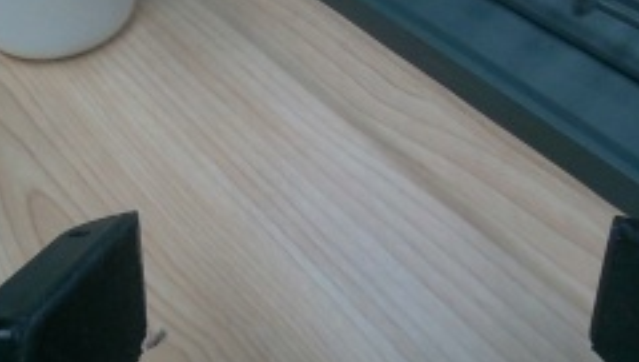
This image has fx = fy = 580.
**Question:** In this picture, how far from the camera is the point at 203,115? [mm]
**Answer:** 212

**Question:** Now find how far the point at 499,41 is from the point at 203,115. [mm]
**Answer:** 109

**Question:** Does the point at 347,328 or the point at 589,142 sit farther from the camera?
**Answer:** point at 589,142

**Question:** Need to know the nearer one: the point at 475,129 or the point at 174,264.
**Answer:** point at 174,264

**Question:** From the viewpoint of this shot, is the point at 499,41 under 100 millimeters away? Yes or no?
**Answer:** no

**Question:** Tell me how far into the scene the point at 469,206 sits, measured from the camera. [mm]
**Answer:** 183

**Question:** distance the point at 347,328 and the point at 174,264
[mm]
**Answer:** 55

